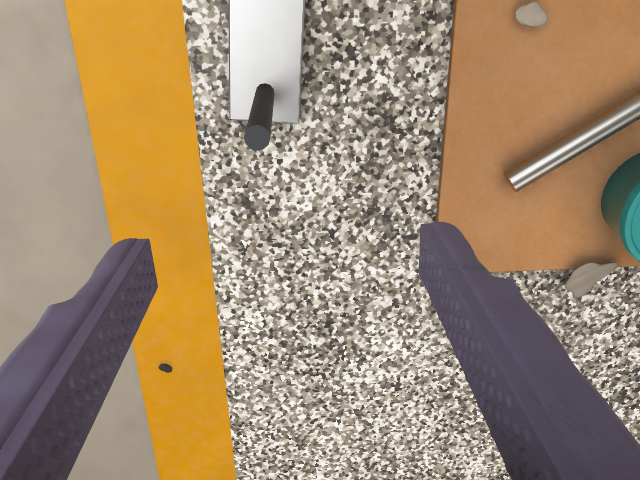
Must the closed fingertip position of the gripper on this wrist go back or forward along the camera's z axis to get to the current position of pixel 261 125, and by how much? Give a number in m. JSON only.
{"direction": "forward", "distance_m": 0.163}

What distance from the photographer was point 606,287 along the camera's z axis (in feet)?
1.901

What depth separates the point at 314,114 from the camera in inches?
19.02

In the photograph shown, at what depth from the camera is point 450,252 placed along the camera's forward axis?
145 millimetres

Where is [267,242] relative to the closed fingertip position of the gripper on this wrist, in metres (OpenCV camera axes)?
(-0.041, -0.002, 0.367)

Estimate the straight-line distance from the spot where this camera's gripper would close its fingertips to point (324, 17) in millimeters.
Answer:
338

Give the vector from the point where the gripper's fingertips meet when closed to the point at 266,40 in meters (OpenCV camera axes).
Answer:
(-0.033, -0.165, 0.274)

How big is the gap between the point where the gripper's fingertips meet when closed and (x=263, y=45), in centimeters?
32.2

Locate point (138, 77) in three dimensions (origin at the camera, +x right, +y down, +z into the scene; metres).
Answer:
(-0.404, -0.361, 1.221)

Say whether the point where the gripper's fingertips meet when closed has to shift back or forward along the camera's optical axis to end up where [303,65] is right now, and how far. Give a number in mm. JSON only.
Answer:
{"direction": "forward", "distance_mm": 297}

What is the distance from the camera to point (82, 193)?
1.335 meters

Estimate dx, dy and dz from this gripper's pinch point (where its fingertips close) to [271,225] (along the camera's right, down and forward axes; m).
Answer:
(-0.037, -0.019, 0.359)

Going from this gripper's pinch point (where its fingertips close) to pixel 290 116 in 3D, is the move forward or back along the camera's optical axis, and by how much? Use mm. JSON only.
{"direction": "forward", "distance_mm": 302}

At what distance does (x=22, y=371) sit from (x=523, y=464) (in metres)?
0.092

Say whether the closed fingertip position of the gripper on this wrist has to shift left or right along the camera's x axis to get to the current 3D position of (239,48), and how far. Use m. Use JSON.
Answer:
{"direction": "left", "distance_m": 0.055}

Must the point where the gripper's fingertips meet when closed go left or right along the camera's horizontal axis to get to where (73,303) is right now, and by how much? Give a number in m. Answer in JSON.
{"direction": "left", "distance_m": 0.047}

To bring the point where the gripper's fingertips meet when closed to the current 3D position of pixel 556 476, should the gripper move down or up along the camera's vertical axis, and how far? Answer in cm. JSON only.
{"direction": "down", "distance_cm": 2.9}

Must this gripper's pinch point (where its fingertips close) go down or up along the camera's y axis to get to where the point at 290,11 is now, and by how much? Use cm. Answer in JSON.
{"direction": "up", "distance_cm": 18.5}

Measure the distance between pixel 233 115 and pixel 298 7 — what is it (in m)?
0.102

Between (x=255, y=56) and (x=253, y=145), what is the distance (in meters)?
0.146
